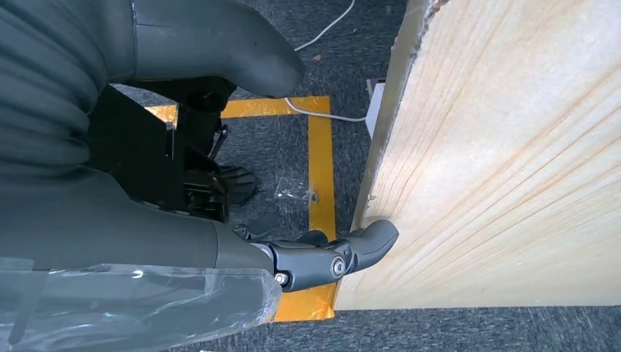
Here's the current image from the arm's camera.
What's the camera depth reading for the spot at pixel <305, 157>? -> 26.8 inches
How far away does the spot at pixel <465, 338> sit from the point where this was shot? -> 21.6 inches
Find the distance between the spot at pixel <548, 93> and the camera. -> 3.0 inches
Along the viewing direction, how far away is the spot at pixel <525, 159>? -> 4.1 inches
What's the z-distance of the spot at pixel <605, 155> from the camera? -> 4.1 inches
